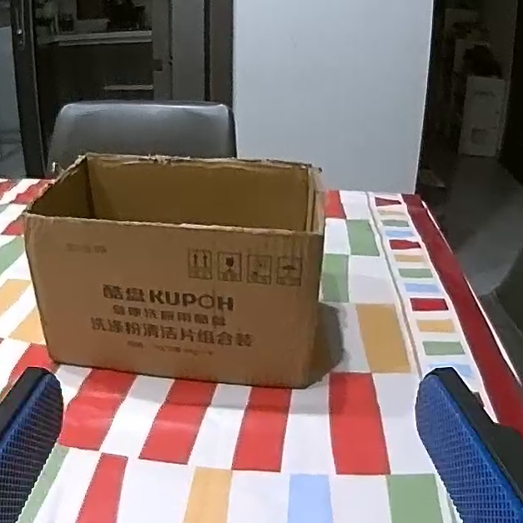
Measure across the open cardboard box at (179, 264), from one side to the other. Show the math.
Physical size ≈ 20.4 cm
Edge pixels: (176, 378), (183, 158)
Size in the image = √((183 - 176)² + (378 - 158)²) = 220 px
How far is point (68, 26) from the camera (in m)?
3.607
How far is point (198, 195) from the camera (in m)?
0.498
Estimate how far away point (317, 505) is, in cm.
30.9
